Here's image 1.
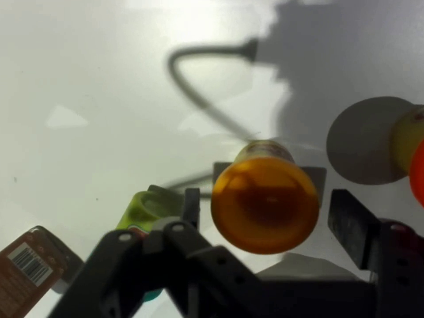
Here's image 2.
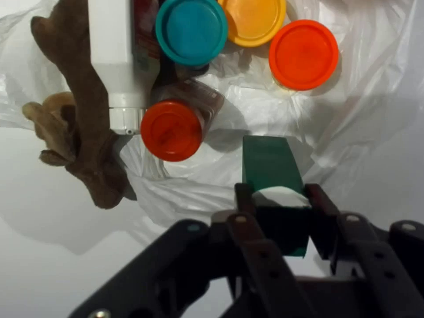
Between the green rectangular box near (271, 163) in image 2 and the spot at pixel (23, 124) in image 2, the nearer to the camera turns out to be the green rectangular box near (271, 163) in image 2.
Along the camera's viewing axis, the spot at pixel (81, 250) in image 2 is 42.4 cm out.
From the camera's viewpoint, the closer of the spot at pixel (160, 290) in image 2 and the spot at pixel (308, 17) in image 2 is the spot at pixel (160, 290) in image 2.
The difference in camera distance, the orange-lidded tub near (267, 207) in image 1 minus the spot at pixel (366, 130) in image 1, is -3.4 cm.
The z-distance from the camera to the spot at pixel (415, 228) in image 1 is 20.4 cm.
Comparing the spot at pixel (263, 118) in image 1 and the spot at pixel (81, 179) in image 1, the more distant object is the spot at pixel (81, 179) in image 1.
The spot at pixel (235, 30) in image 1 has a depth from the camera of 18.2 cm.
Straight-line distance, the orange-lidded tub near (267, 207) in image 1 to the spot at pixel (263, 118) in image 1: 6.4 cm.
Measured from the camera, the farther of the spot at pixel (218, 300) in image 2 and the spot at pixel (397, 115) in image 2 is the spot at pixel (218, 300) in image 2.
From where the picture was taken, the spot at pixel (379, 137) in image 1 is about 18.9 cm away.
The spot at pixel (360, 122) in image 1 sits 18.8 cm from the camera.
